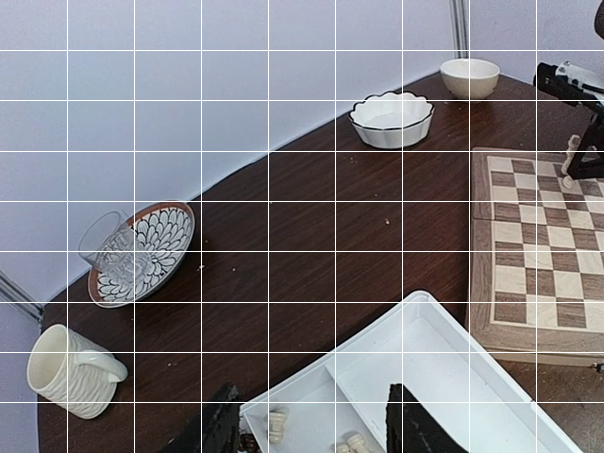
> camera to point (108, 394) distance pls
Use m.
roughly 0.29 m
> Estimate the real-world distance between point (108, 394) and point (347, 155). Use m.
roughly 0.48 m
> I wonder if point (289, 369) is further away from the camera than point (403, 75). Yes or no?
no
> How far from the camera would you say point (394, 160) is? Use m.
roughly 0.45 m
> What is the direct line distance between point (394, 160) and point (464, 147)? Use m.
roughly 0.12 m
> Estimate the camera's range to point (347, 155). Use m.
roughly 0.50 m
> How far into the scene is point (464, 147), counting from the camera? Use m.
roughly 0.43 m
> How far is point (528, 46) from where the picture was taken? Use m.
roughly 0.52 m
